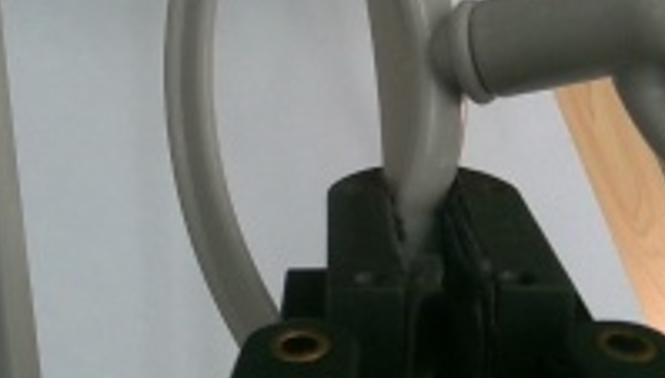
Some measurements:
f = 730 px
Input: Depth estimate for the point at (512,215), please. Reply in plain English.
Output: From the viewpoint of this photo, the point at (512,215) is 0.090 metres away.
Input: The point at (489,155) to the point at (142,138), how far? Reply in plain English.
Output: Straight-line distance, the point at (489,155) to the point at (142,138): 0.180 metres.
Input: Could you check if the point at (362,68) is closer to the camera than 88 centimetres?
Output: yes
